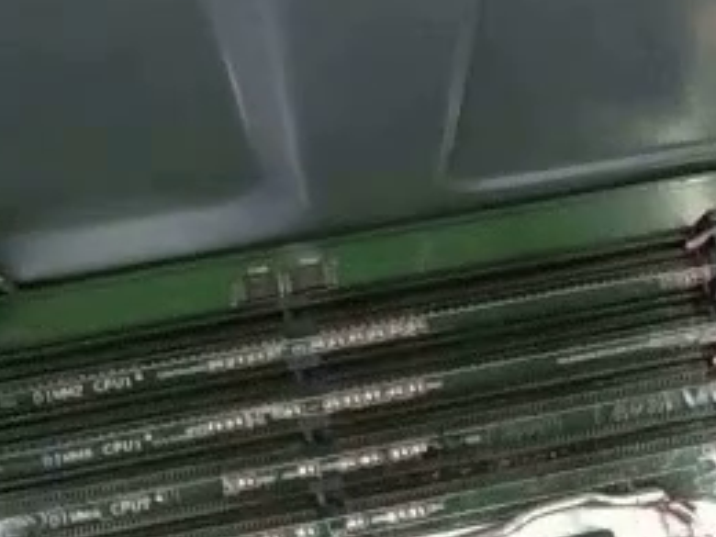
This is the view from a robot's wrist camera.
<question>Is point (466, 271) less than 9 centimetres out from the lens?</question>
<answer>No.</answer>
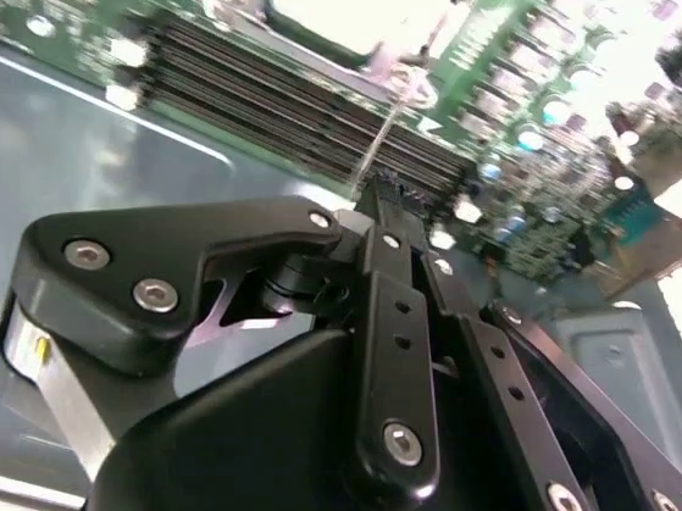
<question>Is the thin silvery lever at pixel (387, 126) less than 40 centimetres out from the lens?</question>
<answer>Yes.</answer>
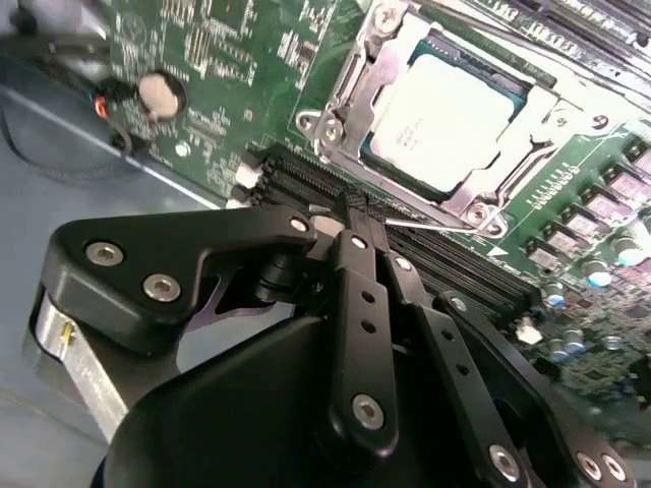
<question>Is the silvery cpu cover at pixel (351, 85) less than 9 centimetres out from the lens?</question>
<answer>No.</answer>
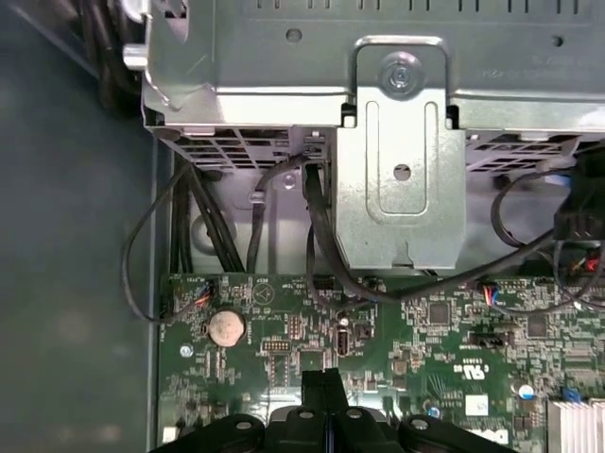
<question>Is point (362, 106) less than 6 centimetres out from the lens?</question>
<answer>No.</answer>
